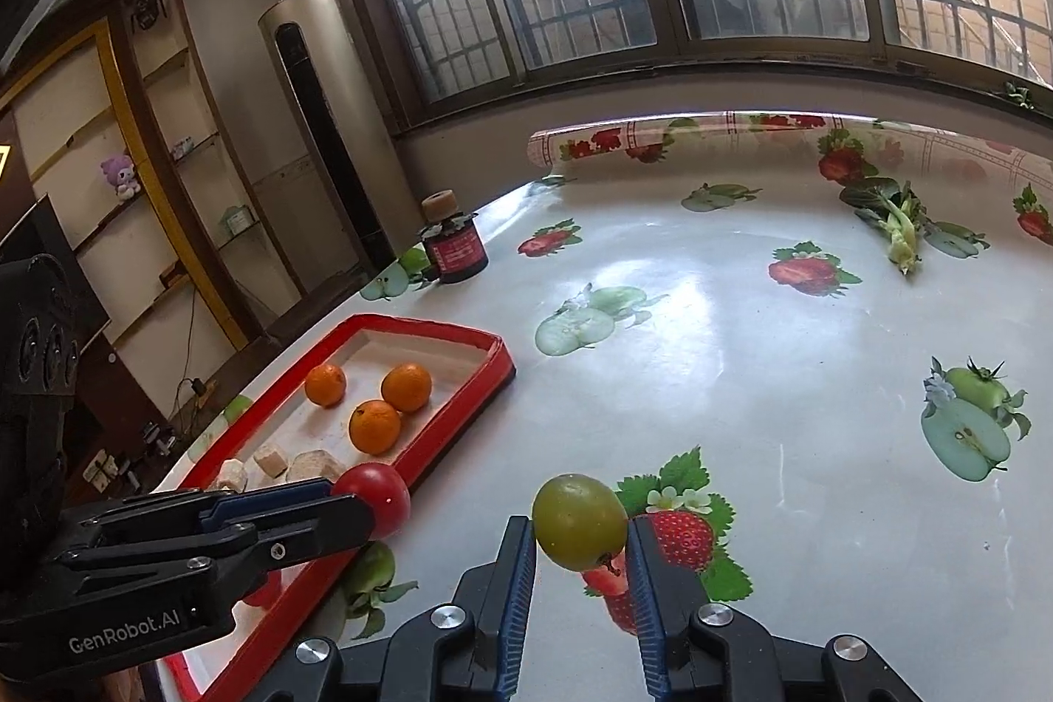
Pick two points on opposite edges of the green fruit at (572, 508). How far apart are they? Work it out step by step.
True span ~ 2.6 cm
Endpoints: (556, 476), (599, 563)
Apparent span = sqrt((599 - 556)**2 + (563 - 476)**2) = 97 px
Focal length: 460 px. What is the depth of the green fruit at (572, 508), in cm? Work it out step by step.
Distance from the camera = focal length * true span / apparent span = 460 * 2.6 / 97 = 12.3 cm
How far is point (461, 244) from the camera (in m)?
0.423
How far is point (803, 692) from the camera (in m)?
0.061
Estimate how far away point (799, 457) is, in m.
0.202
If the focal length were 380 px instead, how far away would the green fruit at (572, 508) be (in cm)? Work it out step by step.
Distance from the camera = focal length * true span / apparent span = 380 * 2.6 / 97 = 10.2 cm
